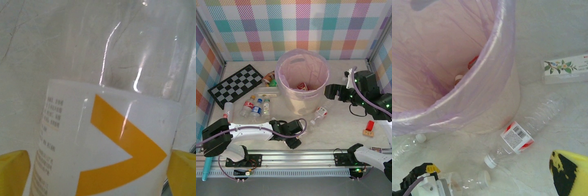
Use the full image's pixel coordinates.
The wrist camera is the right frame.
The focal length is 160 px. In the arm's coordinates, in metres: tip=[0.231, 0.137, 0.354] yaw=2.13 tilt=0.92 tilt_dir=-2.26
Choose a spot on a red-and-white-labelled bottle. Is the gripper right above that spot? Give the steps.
Red-and-white-labelled bottle: at (518, 136)
Going straight down, the gripper lands at: (524, 162)
Error right in the picture ≈ -0.001 m
Error up in the picture ≈ 0.053 m
Picture right, in the arm's axes = (cos(yaw), sin(yaw)) = (cos(2.13), sin(2.13)) = (-0.531, 0.848)
Picture up, in the arm's axes = (-sin(yaw), cos(yaw)) = (-0.848, -0.531)
Move = error right * picture right + error up * picture up = -0.001 * (-0.531, 0.848) + 0.053 * (-0.848, -0.531) = (-0.044, -0.029) m
Goal = tip + move = (0.231, 0.137) + (-0.044, -0.029) = (0.187, 0.108) m
Distance to move = sqrt((-0.044)^2 + (-0.029)^2) = 0.053 m
Lined up (within 0.02 m)? 0.053 >= 0.02, so no
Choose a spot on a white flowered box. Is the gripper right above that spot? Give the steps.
White flowered box: at (571, 67)
Going straight down, the gripper lands at: (524, 162)
Error right in the picture ≈ 0.131 m
Error up in the picture ≈ 0.192 m
Picture right, in the arm's axes = (cos(yaw), sin(yaw)) = (cos(2.13), sin(2.13)) = (-0.531, 0.848)
Picture up, in the arm's axes = (-sin(yaw), cos(yaw)) = (-0.848, -0.531)
Move = error right * picture right + error up * picture up = 0.131 * (-0.531, 0.848) + 0.192 * (-0.848, -0.531) = (-0.232, 0.009) m
Goal = tip + move = (0.231, 0.137) + (-0.232, 0.009) = (-0.001, 0.146) m
Distance to move = sqrt((-0.232)^2 + 0.009^2) = 0.232 m
Lined up (within 0.02 m)? 0.232 >= 0.02, so no
